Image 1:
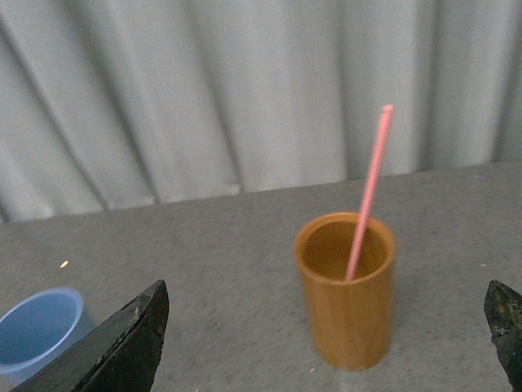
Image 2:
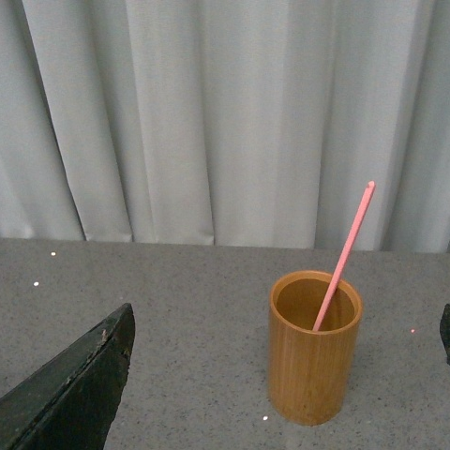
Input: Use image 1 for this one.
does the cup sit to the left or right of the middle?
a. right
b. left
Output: a
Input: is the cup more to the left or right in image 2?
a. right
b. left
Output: a
